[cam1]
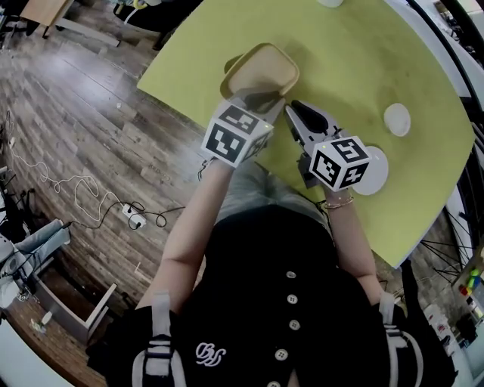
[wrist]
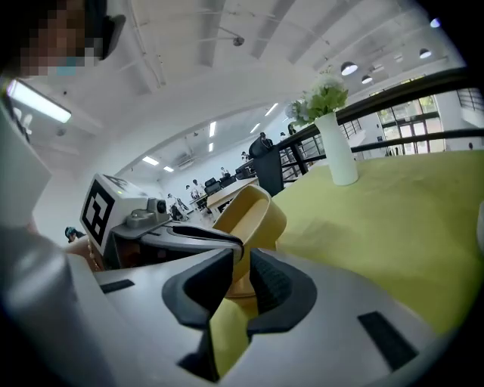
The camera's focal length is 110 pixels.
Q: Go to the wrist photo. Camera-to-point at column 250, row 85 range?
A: Approximately 231.6 centimeters.
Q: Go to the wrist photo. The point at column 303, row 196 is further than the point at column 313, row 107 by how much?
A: Approximately 15.4 centimeters.
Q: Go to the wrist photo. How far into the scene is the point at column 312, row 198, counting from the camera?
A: Approximately 35.7 centimeters.
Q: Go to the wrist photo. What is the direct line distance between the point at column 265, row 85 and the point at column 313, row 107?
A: Approximately 347.5 centimeters.
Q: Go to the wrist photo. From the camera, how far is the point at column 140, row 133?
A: Approximately 166.0 centimeters.
